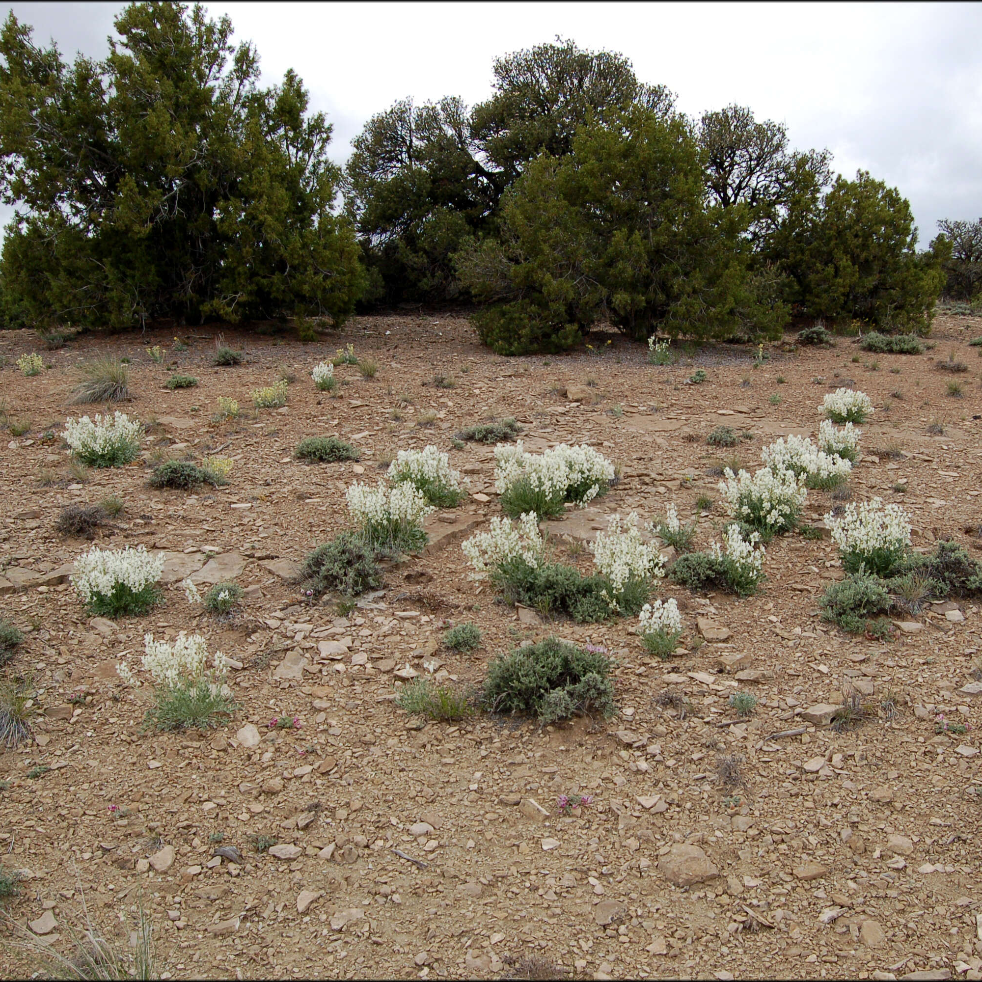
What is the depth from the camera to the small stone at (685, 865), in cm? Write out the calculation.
Edge pixels: (658, 869), (718, 870)
Actual span across the view ≈ 23.7 cm
Apparent span = sqrt((718 - 658)^2 + (870 - 869)^2) = 60 px
Focal length ≈ 770 px
Depth = focal length * actual span / apparent span = 770 * 23.7 / 60 = 304.1 cm
